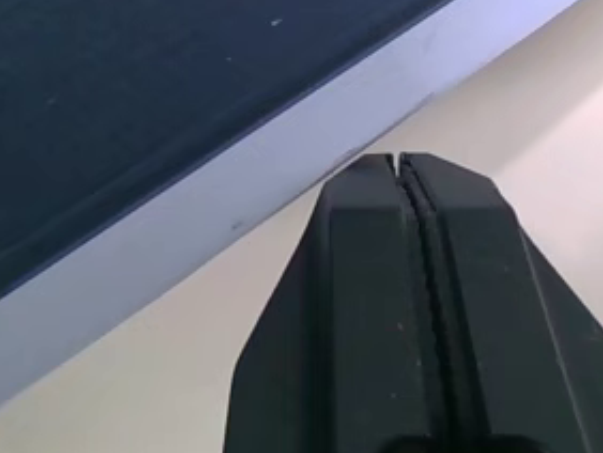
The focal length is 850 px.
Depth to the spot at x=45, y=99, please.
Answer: Roughly 0.090 m
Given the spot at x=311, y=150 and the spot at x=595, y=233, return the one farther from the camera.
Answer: The spot at x=595, y=233
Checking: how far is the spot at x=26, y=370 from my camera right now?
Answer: Roughly 0.090 m
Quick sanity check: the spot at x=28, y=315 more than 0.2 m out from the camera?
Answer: No
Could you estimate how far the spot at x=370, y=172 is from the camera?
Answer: Roughly 0.088 m
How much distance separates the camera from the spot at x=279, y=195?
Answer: Roughly 0.095 m
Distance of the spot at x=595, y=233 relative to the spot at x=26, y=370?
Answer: Roughly 0.086 m
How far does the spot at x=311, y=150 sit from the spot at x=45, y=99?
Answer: Roughly 0.029 m
